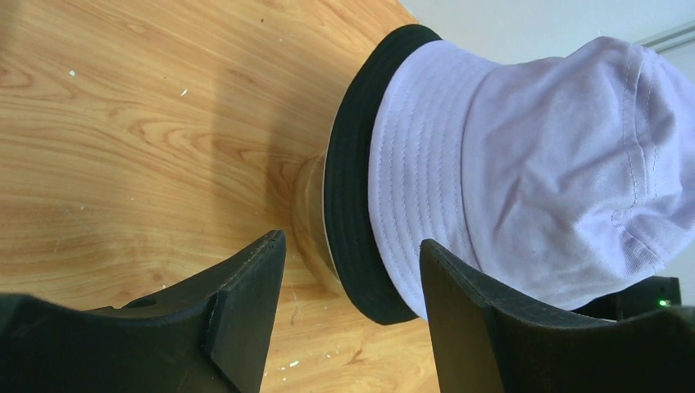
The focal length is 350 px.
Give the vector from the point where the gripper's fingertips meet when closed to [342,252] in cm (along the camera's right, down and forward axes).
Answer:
(-0.7, 1.4, 7.1)

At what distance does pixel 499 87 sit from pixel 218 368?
0.651 feet

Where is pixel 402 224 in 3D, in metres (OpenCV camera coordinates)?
(0.028, 0.014, 0.206)

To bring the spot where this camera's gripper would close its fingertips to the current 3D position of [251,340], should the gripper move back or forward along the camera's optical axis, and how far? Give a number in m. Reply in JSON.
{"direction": "back", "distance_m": 0.046}

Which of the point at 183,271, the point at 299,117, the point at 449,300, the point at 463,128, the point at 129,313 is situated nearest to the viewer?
the point at 129,313

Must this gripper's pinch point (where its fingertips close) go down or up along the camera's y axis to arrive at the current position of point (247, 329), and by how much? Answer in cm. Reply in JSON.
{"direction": "down", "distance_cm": 1.8}

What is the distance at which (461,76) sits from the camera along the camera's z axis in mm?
214

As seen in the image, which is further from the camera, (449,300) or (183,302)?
(449,300)

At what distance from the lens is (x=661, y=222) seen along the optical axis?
0.602 feet

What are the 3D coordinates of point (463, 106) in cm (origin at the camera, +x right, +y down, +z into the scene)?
(6.3, -5.4, 20.4)

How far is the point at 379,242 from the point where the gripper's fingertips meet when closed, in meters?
0.063

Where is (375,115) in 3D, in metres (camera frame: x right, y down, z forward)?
(0.013, -0.052, 0.214)

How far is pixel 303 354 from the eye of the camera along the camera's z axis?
28.4 cm

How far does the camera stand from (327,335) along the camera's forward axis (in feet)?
1.009

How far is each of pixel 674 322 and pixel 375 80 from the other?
20.7 centimetres

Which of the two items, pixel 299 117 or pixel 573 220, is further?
pixel 299 117

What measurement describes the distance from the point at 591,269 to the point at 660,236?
0.041 metres

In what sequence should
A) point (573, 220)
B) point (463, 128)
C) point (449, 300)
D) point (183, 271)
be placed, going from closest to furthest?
point (449, 300)
point (573, 220)
point (463, 128)
point (183, 271)

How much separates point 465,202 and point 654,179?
0.088 m

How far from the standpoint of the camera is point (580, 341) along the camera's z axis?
4.6 cm

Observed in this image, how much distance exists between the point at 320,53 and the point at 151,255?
0.269 m

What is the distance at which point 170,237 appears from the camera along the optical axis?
22.4cm

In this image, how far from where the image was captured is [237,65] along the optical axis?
29.2cm

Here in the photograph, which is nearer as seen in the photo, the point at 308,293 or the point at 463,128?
the point at 463,128

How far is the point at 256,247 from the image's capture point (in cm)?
12.2

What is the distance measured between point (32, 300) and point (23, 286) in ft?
0.602

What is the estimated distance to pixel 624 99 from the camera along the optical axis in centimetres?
17.8
